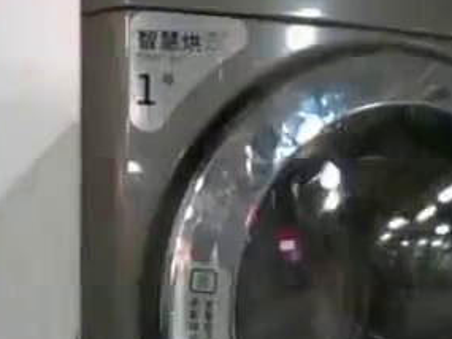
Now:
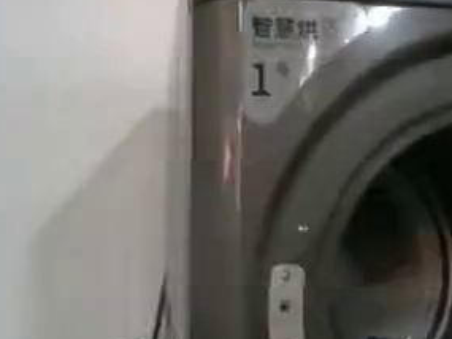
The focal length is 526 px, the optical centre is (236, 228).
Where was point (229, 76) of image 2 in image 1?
[116, 87]
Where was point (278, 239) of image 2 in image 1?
[169, 244]
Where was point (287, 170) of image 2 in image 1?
[176, 176]
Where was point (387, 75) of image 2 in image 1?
[270, 85]
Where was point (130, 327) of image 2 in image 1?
out of view
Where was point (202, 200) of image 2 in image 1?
[93, 207]
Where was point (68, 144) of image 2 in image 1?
out of view
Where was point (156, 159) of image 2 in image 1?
[75, 172]
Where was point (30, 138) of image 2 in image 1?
out of view
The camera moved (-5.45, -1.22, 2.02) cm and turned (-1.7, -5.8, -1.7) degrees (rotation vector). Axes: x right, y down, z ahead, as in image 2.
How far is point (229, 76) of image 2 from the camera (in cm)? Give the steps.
Same point in image 1: (116, 87)
Lens distortion: small
With the camera's turn undone = (116, 87) rotated by (1.7, 5.8, 1.7) degrees = (175, 70)
Disparity in x = 175 − 229 = -54 px
Pixels from centre = 175 − 236 = -61 px
Depth = (focal length × move right − pixels from centre × move ahead) ÷ disparity = (526 × (-5.45) − (-61) × 2.02) ÷ (-54) = (-2866.7 − (-123.22)) ÷ (-54) = -2743.48 ÷ (-54) = 50.8 cm
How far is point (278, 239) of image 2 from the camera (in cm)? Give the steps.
Same point in image 1: (169, 244)
Lens distortion: small
With the camera's turn undone = (169, 244) rotated by (1.7, 5.8, 1.7) degrees = (222, 227)
Disparity in x = 222 − 278 = -56 px
Pixels from centre = 222 − 236 = -14 px
Depth = (focal length × move right − pixels from centre × move ahead) ÷ disparity = (526 × (-5.45) − (-14) × 2.02) ÷ (-56) = (-2866.7 − (-28.28)) ÷ (-56) = -2838.42 ÷ (-56) = 50.7 cm
